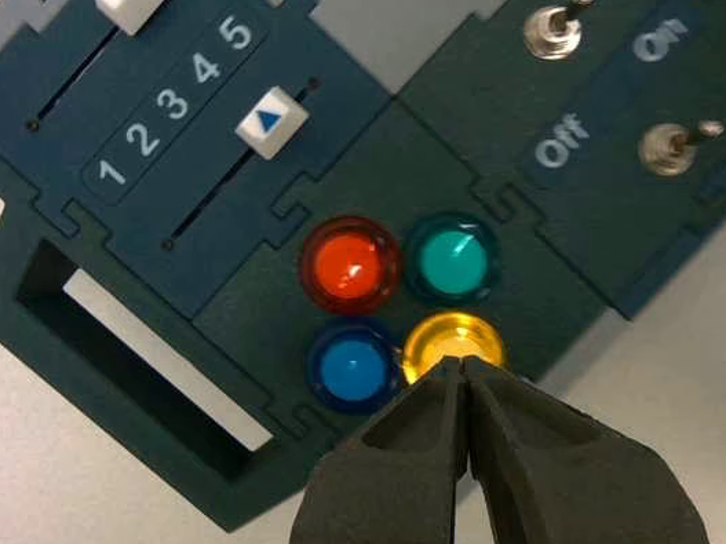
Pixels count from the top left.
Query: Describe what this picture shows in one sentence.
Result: A dark gripper reaches towards a dark green and blue control panel fitted with coloured round buttons, sliders and metal toggle switches.
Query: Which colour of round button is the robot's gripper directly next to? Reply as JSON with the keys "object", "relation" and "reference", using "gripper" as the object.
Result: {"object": "gripper", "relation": "next to", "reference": "yellow button"}
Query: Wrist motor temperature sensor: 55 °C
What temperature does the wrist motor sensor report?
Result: The wrist motor sensor reports 55 °C.
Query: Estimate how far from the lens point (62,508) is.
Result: Looks like 30.3 cm.
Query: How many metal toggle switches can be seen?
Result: Two toggle switches
